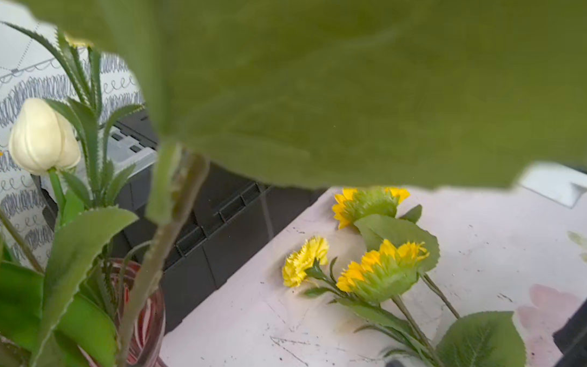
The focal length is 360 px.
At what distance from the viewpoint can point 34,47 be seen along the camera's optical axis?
1.307 ft

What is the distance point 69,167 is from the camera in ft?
0.689

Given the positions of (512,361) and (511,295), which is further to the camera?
(511,295)

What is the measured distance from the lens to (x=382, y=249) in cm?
38.3

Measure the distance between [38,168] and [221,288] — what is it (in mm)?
296

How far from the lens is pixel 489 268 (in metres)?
0.447

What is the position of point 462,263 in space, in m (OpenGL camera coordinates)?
(0.200, -0.089, -0.456)

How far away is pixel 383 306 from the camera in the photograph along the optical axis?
1.381ft

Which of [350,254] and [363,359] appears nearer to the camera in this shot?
[363,359]

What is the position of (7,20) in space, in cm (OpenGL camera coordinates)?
(-31.7, 16.8, -37.4)

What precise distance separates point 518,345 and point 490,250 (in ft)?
0.461

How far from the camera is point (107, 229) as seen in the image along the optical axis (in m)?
0.123

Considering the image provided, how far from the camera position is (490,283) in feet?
1.417

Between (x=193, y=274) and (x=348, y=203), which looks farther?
(x=348, y=203)

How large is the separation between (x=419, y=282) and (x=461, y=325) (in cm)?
7.1

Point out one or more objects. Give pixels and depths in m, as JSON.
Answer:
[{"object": "white tulip", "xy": [44, 136], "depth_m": 0.197}, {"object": "sunflower stem", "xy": [156, 266], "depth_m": 0.087}]

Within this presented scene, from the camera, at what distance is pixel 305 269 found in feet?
1.420

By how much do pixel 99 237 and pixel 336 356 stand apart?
0.319m
